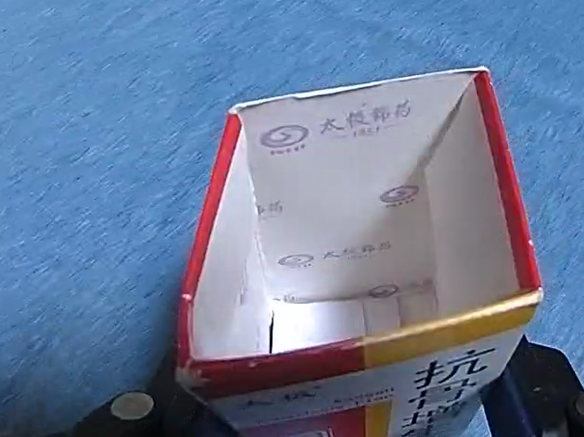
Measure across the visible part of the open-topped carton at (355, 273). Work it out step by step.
Real size ≈ 5.1 cm
Edge pixels: (180, 301), (532, 246)
Size in the image = √((532 − 180)² + (301 − 246)²) = 356 px
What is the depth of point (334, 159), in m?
0.114
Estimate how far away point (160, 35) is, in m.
0.240
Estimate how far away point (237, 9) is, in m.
0.252
